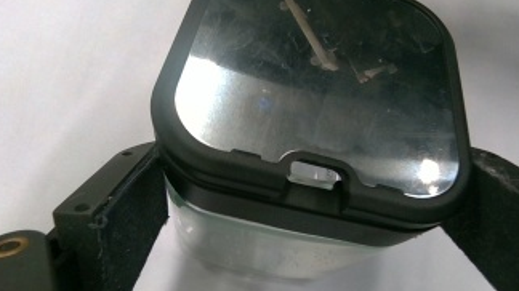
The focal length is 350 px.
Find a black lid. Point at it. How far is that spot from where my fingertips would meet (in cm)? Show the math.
Where the fingertips would meet: at (297, 176), depth ≈ 11.2 cm
Black lid: at (306, 93), depth ≈ 7.9 cm
Forward = object depth − fingertip depth = 7.9 − 11.2 = -3.3 cm
Right of the fingertips ≈ -0.1 cm
Down from the fingertips ≈ -2.1 cm
Distance = √(forward² + right² + down²) = √((-3.3)² + (-0.1)² + (-2.1)²) = 3.9 cm
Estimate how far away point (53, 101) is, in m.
0.164
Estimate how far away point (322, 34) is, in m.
0.087
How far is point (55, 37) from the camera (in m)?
0.181
